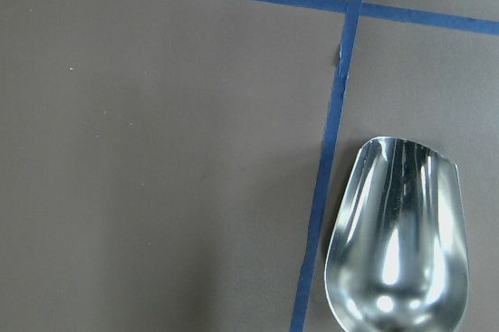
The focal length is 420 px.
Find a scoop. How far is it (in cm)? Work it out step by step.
Location: (397, 270)
Opposite edges: (331, 237), (465, 237)
Size in pixels = 465 - 331 = 134 px
Real size ≈ 9.5 cm
Depth = focal length × real size / size in pixels = 420 × 9.5 / 134 = 29.8 cm
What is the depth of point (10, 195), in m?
0.350
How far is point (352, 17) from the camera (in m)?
0.325
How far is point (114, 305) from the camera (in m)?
0.344
